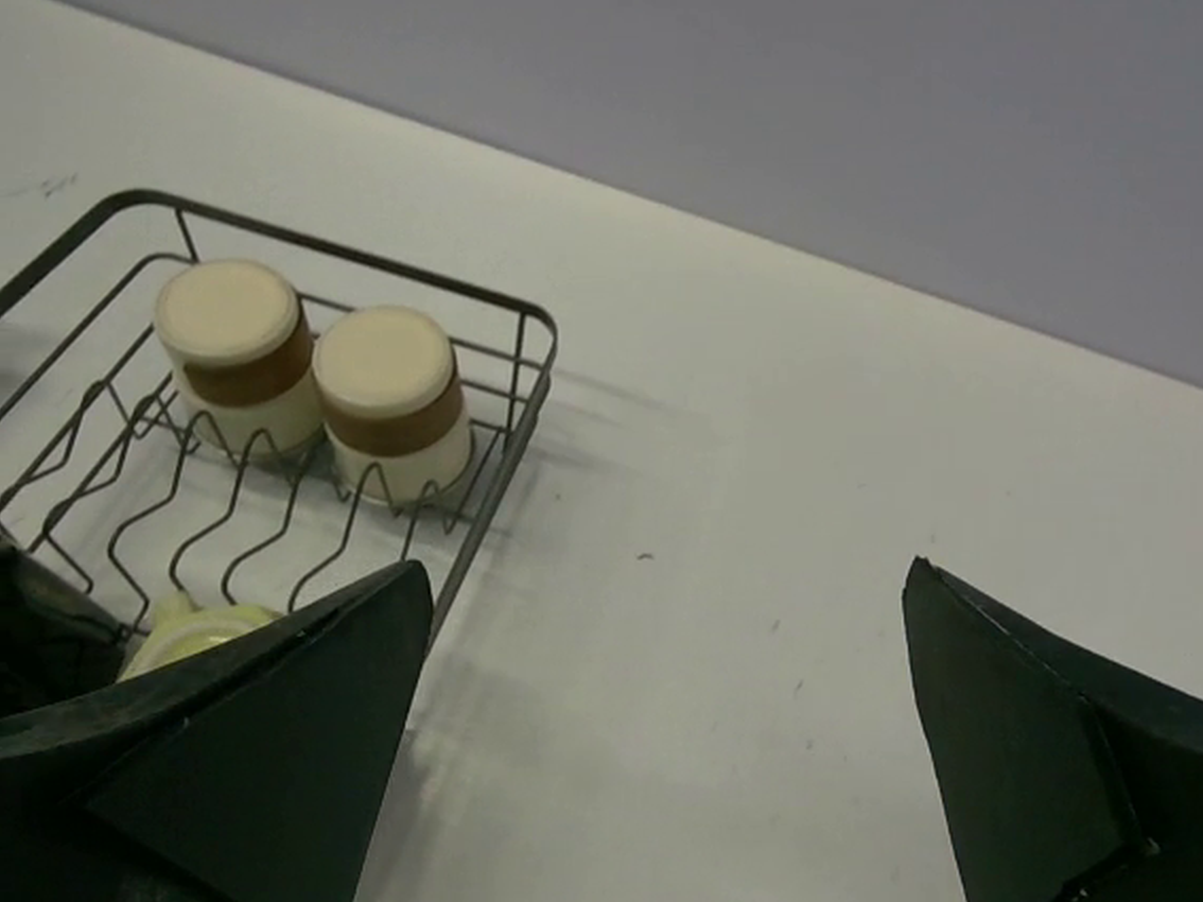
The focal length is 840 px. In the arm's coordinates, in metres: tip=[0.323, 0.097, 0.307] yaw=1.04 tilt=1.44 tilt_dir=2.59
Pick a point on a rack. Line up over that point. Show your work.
Rack: at (136, 510)
Where the gripper would land: (620, 846)
Offset right in the picture ≈ -0.276 m
Offset up in the picture ≈ 0.164 m
Picture right, in the arm's axes = (cos(yaw), sin(yaw)) = (cos(1.04), sin(1.04)) = (0.506, 0.862)
Picture up, in the arm's axes = (-sin(yaw), cos(yaw)) = (-0.862, 0.506)
Move = offset right · picture right + offset up · picture up = -0.276 · (0.506, 0.862) + 0.164 · (-0.862, 0.506) = (-0.281, -0.155) m
Goal = tip + move = (0.323, 0.097) + (-0.281, -0.155) = (0.042, -0.058) m
Length of the move = √((-0.281)² + (-0.155)²) = 0.321 m
Already lined up (within 0.02 m)? 0.321 ≥ 0.02, so no
